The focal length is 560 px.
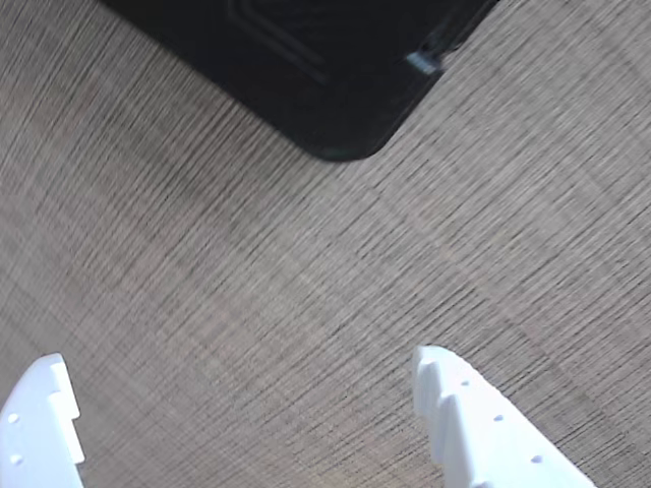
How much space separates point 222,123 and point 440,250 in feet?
0.194

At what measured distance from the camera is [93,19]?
0.117 metres

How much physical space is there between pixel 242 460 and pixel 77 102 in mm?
128

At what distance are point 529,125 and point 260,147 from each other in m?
0.061

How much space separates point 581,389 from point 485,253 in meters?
0.052

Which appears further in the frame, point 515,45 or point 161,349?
point 161,349

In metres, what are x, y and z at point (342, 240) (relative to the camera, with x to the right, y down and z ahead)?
(-0.006, 0.000, 0.133)

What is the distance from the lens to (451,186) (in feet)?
0.401

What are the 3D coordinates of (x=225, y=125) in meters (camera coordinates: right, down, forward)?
(-0.033, -0.027, 0.125)

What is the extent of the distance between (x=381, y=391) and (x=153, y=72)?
104mm

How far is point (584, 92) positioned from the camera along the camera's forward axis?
0.107 meters

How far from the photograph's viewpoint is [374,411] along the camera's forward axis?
0.505 ft

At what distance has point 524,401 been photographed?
14.4cm

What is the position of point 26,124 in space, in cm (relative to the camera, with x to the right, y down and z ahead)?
(-10.2, -3.5, 13.4)

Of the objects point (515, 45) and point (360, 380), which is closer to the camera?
point (515, 45)

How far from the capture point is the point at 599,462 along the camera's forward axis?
0.150 m

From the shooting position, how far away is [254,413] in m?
0.163

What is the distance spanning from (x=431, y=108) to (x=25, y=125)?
0.118 meters

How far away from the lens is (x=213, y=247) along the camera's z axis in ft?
0.459

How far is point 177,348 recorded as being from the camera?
158mm
